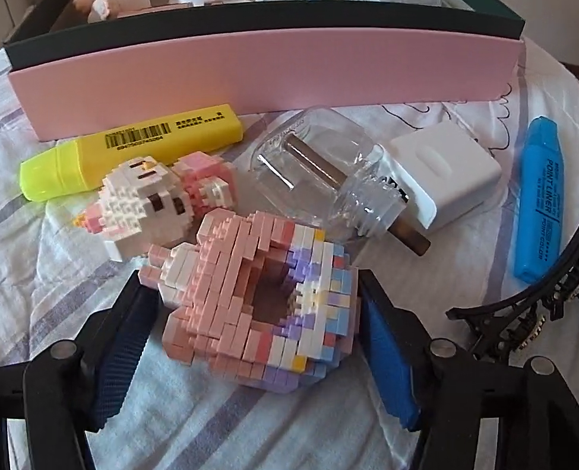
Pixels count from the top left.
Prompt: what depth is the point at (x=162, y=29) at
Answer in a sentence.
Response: The camera depth at the point at (x=162, y=29) is 12.6 cm.

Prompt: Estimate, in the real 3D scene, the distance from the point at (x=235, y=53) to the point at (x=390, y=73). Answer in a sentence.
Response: The Euclidean distance from the point at (x=235, y=53) to the point at (x=390, y=73) measures 8.0 cm.

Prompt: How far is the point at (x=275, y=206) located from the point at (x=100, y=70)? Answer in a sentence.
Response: Going straight from the point at (x=275, y=206) to the point at (x=100, y=70) covers 9.7 cm.

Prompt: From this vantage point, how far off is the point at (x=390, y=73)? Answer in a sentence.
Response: Along the camera's viewing axis, the point at (x=390, y=73) is 16.7 cm out.

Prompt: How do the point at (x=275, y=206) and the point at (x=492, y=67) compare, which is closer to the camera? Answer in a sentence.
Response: Of the point at (x=492, y=67) and the point at (x=275, y=206), the one nearer the lens is the point at (x=275, y=206).

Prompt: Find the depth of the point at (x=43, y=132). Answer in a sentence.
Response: The estimated depth of the point at (x=43, y=132) from the camera is 15.0 cm.

